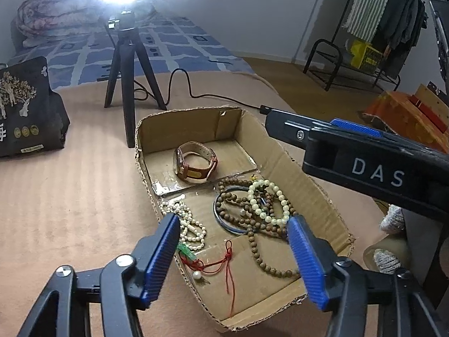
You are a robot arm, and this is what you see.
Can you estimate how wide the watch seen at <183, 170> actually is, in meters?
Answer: roughly 0.056 meters
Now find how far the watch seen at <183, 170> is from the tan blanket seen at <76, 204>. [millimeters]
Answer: approx 146 millimeters
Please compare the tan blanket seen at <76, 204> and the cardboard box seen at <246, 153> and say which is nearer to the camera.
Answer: the tan blanket
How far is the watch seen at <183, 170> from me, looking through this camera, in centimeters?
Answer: I'd say 26.1 centimeters.
